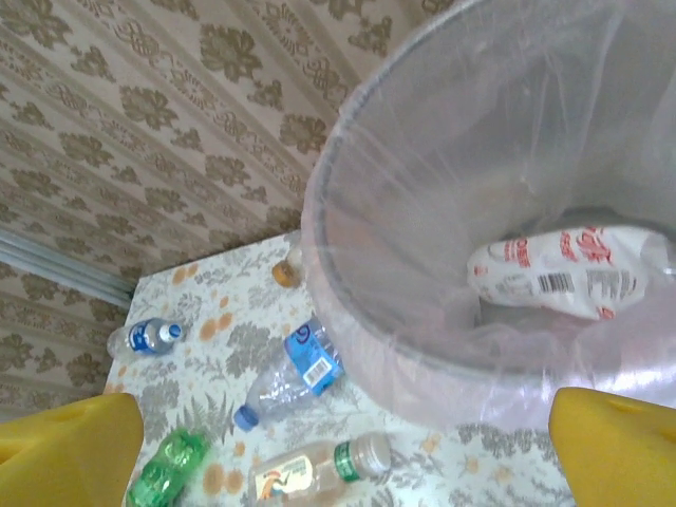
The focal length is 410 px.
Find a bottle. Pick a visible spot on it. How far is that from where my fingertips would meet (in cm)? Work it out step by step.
Where the fingertips would meet: at (346, 410), depth ~ 9.3 cm
Bottle: at (306, 364), depth ~ 51.0 cm
Forward = object depth - fingertip depth = 51.0 - 9.3 = 41.7 cm
Right of the fingertips ~ -4.4 cm
Down from the fingertips ~ 10.3 cm
Distance = sqrt(forward**2 + right**2 + down**2) = sqrt(41.7**2 + (-4.4)**2 + 10.3**2) = 43.2 cm
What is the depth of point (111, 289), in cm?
92.6
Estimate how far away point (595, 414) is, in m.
0.078
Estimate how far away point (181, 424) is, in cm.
64.9
